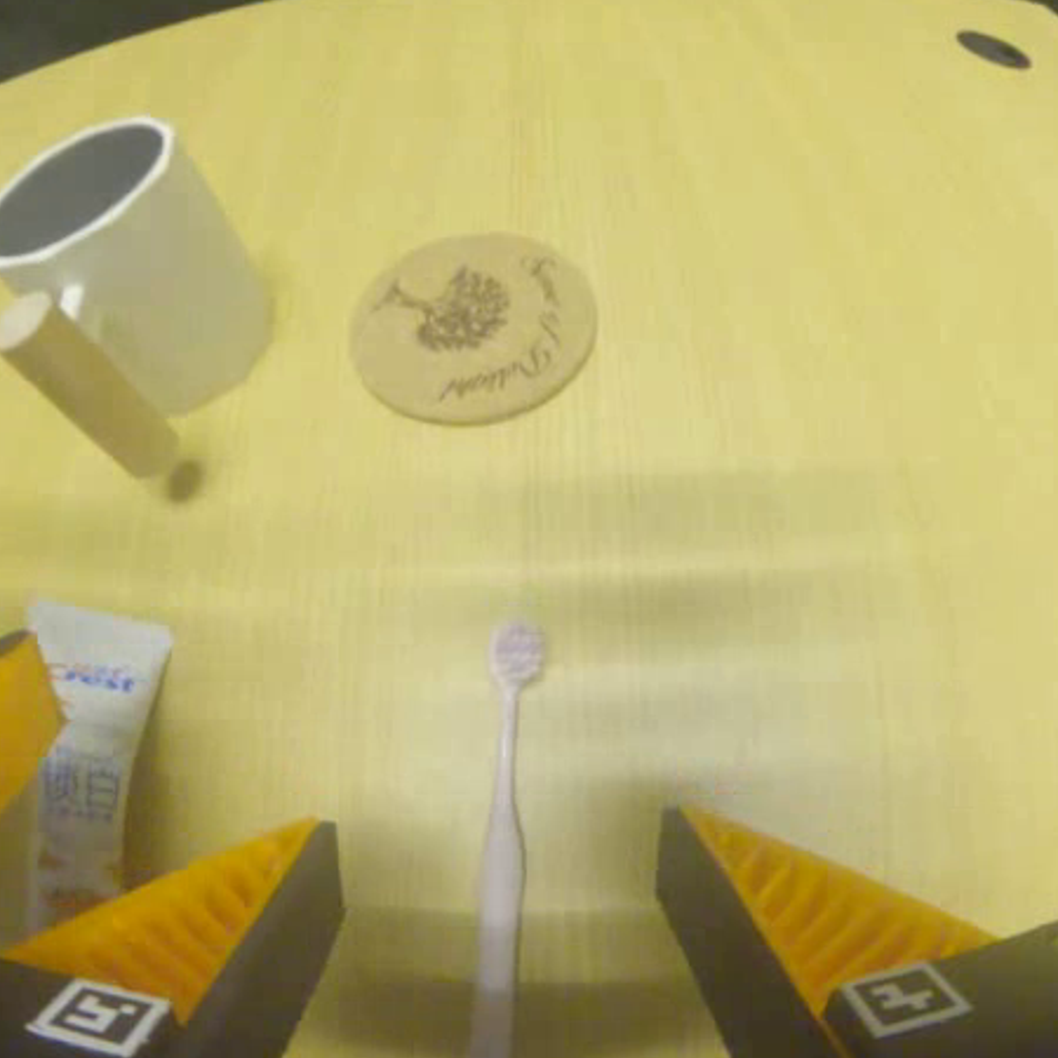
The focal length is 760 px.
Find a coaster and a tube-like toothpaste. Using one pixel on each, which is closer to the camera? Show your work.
Coaster: at (473, 318), depth ≈ 27.3 cm
Tube-like toothpaste: at (106, 654), depth ≈ 22.4 cm
Compare the depths: 22.4 < 27.3
Closer to the camera: tube-like toothpaste
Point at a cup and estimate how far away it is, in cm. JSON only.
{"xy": [106, 236], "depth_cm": 18.9}
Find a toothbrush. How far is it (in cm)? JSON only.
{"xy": [516, 654], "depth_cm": 21.7}
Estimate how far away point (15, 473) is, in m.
0.28
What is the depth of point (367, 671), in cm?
22.2
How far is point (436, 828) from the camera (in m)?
0.20
